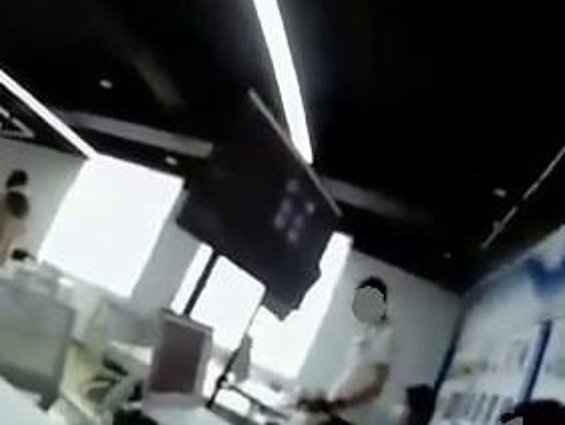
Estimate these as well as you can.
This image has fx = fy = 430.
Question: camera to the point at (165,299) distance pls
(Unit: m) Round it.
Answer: Approx. 4.7 meters

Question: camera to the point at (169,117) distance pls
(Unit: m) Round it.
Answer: Approx. 4.2 meters

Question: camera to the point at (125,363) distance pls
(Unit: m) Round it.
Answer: Approx. 2.1 meters

